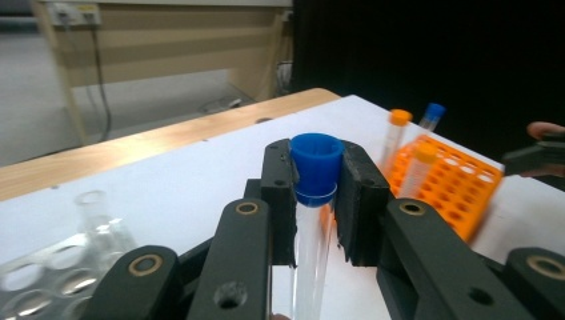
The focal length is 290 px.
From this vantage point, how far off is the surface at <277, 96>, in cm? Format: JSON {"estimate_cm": 199.7}
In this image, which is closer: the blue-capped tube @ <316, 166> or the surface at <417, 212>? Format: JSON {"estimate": "surface at <417, 212>"}
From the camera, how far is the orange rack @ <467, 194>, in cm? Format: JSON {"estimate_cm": 34.9}
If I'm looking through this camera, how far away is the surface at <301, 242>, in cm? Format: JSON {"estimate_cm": 11.4}
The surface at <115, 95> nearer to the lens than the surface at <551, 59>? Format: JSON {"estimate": false}
